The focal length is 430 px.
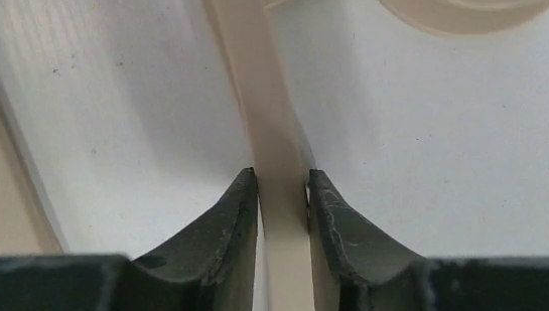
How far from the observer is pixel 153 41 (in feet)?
0.483

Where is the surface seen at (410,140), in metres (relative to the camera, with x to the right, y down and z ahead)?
(0.047, -0.005, 0.149)

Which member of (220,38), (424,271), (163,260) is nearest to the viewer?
(424,271)

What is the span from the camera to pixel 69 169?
0.520 feet

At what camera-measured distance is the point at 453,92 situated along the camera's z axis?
5.70 inches

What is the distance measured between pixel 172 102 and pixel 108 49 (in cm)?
2.8

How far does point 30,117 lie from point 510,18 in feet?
0.545

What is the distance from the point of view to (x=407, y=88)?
146 mm

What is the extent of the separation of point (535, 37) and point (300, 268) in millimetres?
110

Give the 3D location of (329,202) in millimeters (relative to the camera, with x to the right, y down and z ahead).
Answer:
(14, 12, 110)

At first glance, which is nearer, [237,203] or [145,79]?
[237,203]

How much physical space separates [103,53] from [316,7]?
75mm

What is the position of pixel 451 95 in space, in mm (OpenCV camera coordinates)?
(61, -21, 145)

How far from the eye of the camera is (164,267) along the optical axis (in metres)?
0.072

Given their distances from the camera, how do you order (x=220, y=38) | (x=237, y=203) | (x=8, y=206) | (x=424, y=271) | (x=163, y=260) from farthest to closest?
(x=8, y=206) > (x=220, y=38) > (x=237, y=203) > (x=163, y=260) > (x=424, y=271)

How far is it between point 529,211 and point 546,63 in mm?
52

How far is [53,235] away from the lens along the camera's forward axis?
16.4 centimetres

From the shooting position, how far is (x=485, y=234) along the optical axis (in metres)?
0.155

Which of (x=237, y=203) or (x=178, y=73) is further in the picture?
(x=178, y=73)

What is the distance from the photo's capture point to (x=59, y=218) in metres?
0.163

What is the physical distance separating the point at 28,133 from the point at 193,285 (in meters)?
0.138

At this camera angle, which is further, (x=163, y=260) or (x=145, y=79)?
(x=145, y=79)

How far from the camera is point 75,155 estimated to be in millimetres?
157
